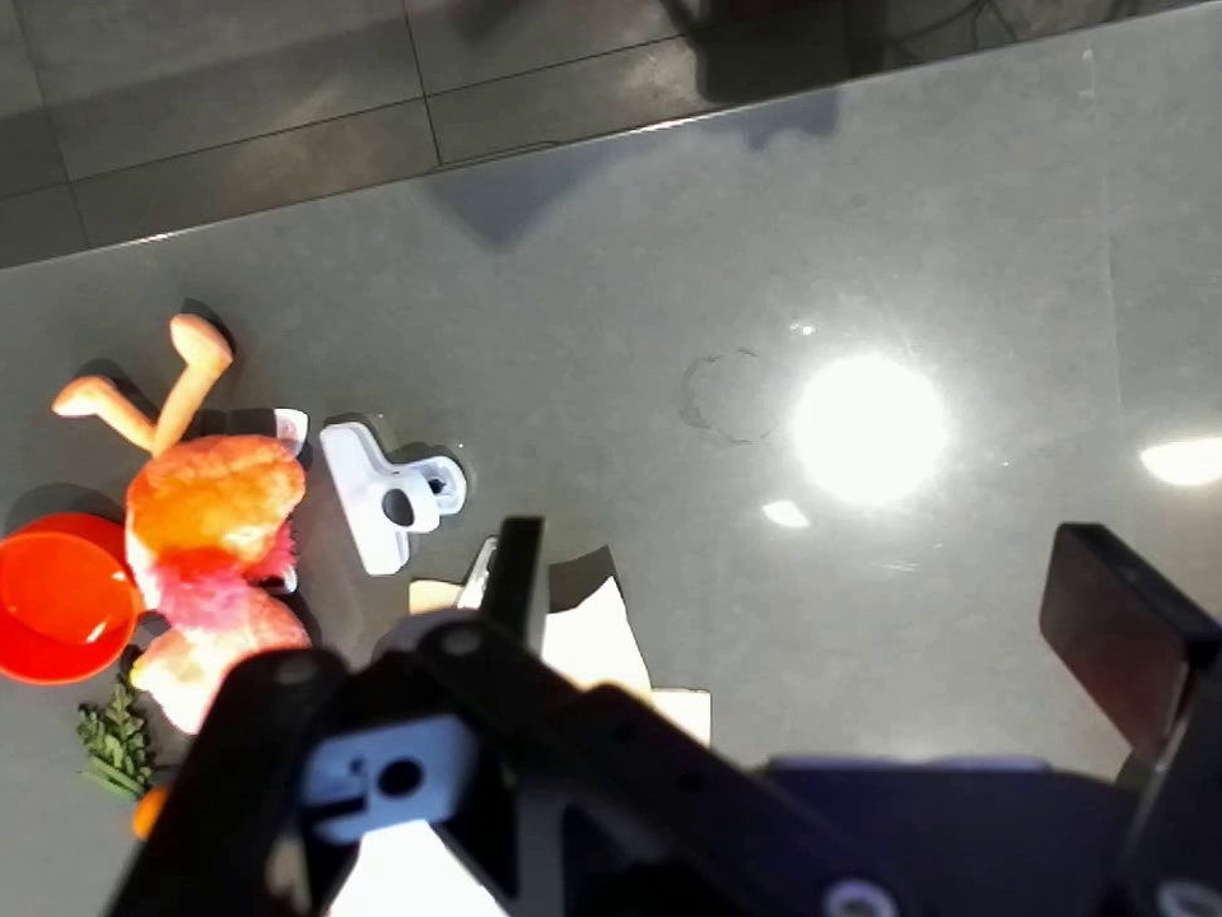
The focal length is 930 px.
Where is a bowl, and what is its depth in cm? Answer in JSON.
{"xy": [47, 600], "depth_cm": 54.8}
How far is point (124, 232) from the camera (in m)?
1.506
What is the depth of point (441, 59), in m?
1.373
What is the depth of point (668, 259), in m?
0.478
